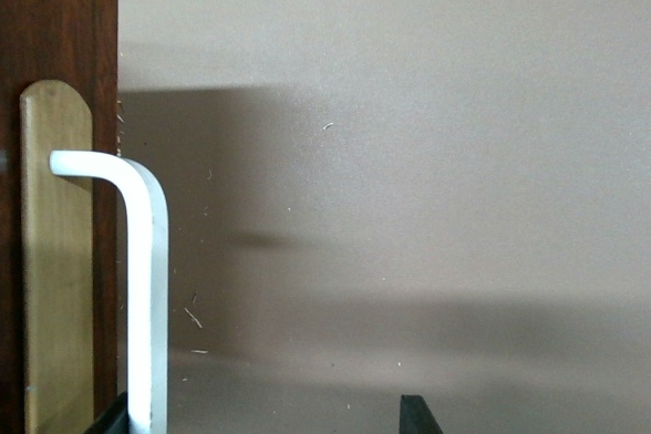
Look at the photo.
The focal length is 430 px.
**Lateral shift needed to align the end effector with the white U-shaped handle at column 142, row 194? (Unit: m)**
left by 0.036

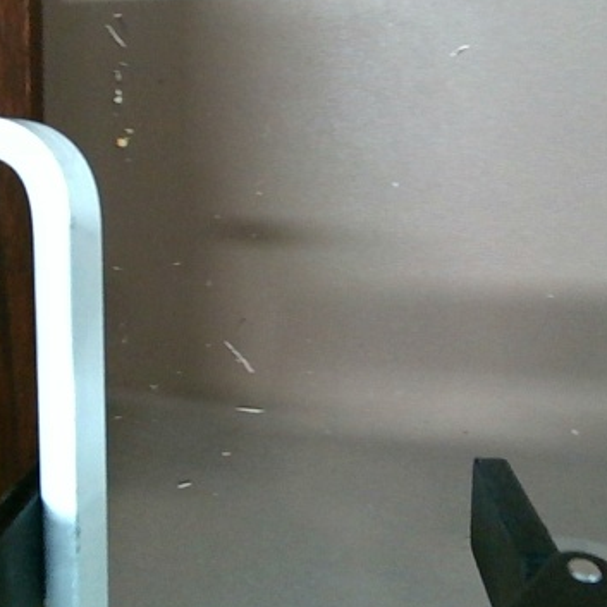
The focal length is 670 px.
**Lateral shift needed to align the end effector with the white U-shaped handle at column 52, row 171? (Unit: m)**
left by 0.039

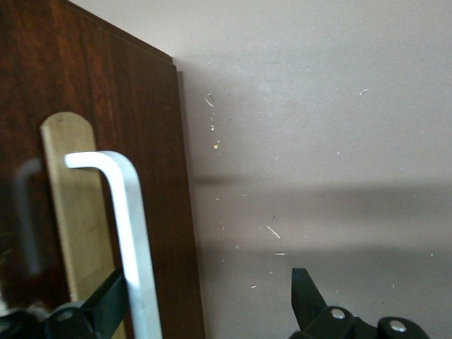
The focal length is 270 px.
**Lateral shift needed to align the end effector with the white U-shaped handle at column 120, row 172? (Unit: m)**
left by 0.040

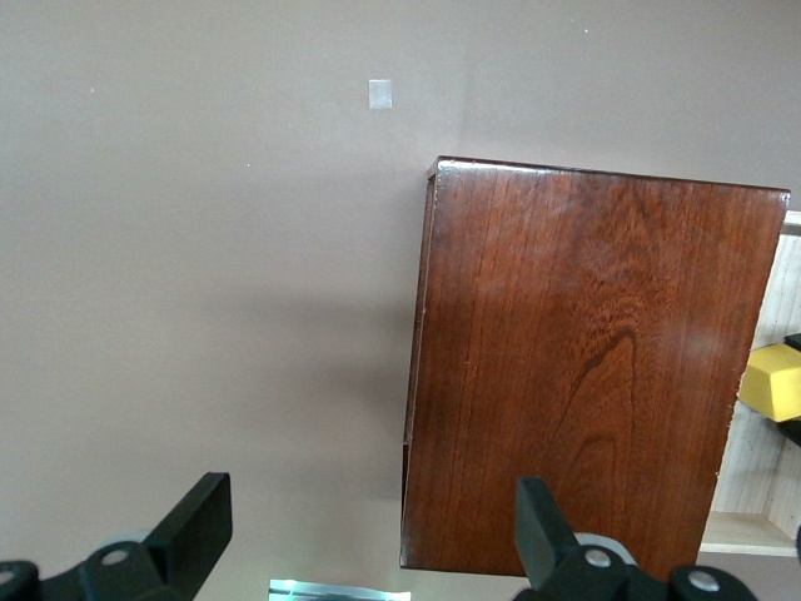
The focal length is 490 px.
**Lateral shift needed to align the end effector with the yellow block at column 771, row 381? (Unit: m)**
right by 0.335

